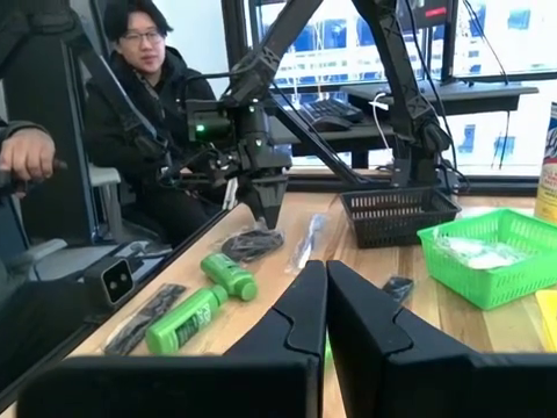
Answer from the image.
Prompt: Is the point at (535,326) nearer the camera than the point at (29,98), or is it the reverse? Return JSON.
Response: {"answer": "point at (535,326)"}

Prompt: what depth is the point at (310,60) at
[meters] Return JSON.
Response: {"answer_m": 3.409}

Prompt: For this image, is the camera closer to the point at (303,369) or not, when compared with the point at (398,174)? Return JSON.
Response: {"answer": true}

Prompt: Check whether the distance from the camera to the point at (425,120) is below 1.3 m. Return JSON.
Response: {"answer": true}

Prompt: Where along the depth axis is the point at (196,281), counting from the camera, in meters? Return JSON.
Response: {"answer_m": 0.497}

Prompt: How far is it from the point at (303,369) over to the point at (535,326), in meters? Return JSON.
Response: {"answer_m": 0.418}

Prompt: Please compute the straight-line distance between the point at (29,98) and the point at (398,174). [meters] Return JSON.
Response: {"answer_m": 2.529}

